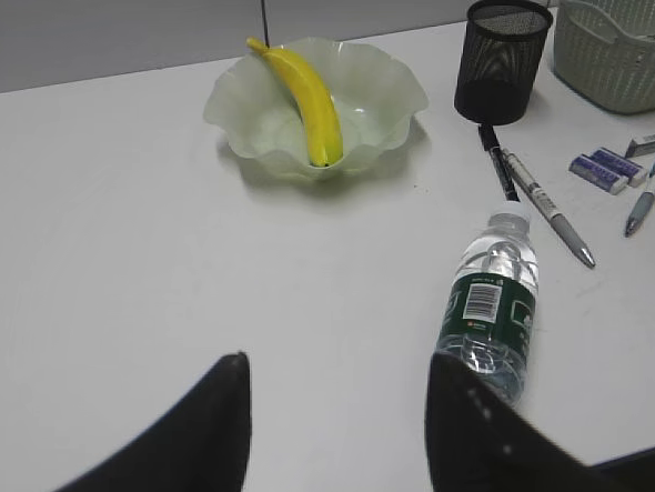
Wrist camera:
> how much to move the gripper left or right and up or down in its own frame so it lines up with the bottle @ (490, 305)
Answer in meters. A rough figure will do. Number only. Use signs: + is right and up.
0.10, -0.09
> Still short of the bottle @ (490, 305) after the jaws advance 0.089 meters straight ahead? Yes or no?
yes
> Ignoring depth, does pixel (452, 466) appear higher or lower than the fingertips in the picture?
lower
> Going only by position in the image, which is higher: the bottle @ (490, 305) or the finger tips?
the bottle @ (490, 305)
